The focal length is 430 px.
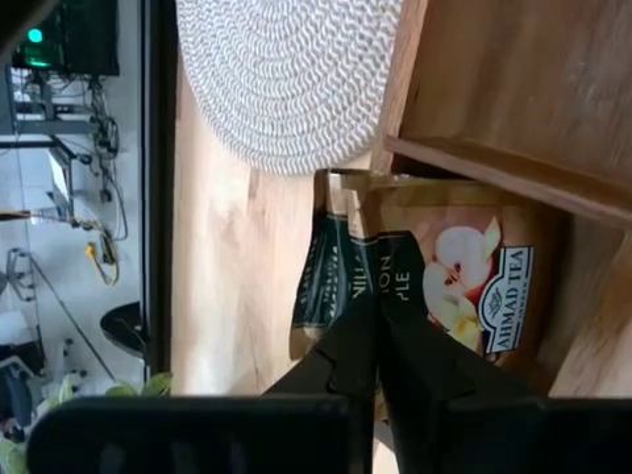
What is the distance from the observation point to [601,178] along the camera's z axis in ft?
0.40

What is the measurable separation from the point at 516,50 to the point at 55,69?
2414 mm

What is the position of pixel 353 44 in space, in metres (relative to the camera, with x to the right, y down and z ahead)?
(0.016, -0.081, 0.178)

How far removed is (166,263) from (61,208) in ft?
9.86

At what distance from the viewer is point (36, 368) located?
398.3 centimetres

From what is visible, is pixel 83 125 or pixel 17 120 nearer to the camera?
pixel 17 120

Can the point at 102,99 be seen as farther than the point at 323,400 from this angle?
Yes

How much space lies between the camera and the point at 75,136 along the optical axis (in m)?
2.65

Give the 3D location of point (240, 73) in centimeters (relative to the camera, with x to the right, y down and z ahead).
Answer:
(-4.1, -9.0, 23.8)

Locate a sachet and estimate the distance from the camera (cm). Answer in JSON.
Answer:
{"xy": [333, 270], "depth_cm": 12.0}

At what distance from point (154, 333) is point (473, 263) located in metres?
0.33

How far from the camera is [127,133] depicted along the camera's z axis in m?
2.30

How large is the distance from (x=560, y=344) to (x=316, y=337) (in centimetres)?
7.9

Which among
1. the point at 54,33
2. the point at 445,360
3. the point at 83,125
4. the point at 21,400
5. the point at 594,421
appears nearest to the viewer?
the point at 594,421

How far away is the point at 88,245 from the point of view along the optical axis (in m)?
3.13

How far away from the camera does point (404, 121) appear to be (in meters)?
0.12

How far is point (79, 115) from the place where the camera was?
8.181 feet

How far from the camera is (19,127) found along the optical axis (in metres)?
2.25
